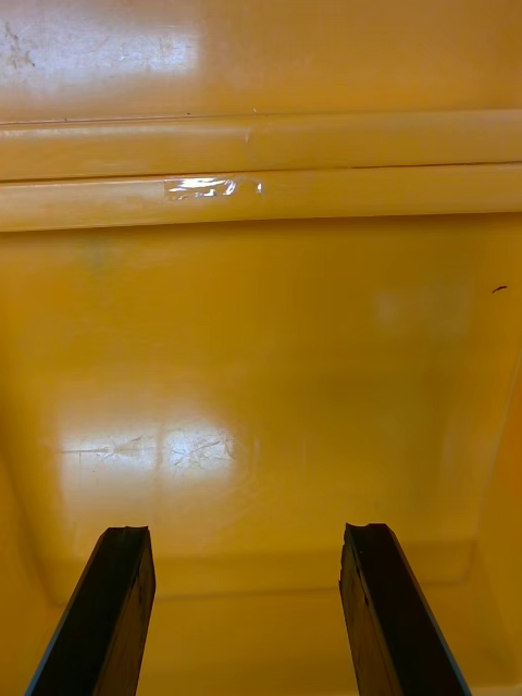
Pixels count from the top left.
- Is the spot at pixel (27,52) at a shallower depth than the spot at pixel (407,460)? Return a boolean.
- true
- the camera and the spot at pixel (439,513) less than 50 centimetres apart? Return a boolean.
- true
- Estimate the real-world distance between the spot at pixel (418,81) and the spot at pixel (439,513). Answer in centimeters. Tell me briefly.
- My estimate is 25.3 centimetres.
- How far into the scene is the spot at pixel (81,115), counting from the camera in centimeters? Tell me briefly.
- About 18.3 centimetres.
